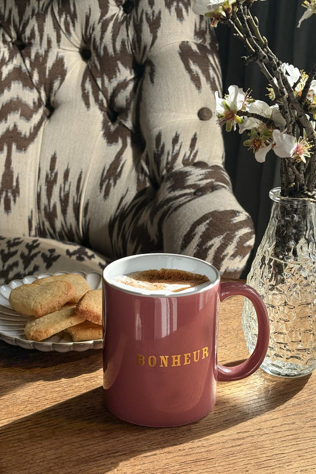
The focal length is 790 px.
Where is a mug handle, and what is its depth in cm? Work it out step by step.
Pixel: (261, 332)
Opposite edges: (245, 377), (248, 285)
Size in pixels = √((248 - 245)² + (377 - 285)²) = 92 px
True size ≈ 6.7 cm
Distance = focal length × true size / size in pixels = 790 × 6.7 / 92 = 57.5 cm
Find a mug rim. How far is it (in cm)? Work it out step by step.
Pixel: (165, 293)
Opposite edges: (102, 274), (219, 276)
Size in pixels = √((219 - 102)² + (276 - 274)²) = 117 px
True size ≈ 8.2 cm
Distance = focal length × true size / size in pixels = 790 × 8.2 / 117 = 55.4 cm
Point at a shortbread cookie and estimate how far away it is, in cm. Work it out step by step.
Pixel: (41, 297)
Opposite edges: (10, 303), (75, 291)
Size in pixels = √((75 - 10)² + (303 - 291)²) = 66 px
True size ≈ 5.5 cm
Distance = focal length × true size / size in pixels = 790 × 5.5 / 66 = 65.8 cm
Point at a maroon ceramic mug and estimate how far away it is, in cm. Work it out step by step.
Pixel: (168, 342)
Opposite edges: (152, 425), (185, 256)
Size in pixels = √((185 - 152)² + (425 - 256)²) = 172 px
True size ≈ 11.9 cm
Distance = focal length × true size / size in pixels = 790 × 11.9 / 172 = 54.7 cm
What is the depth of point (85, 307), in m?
0.618
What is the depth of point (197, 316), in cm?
53.6
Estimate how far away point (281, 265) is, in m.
0.610
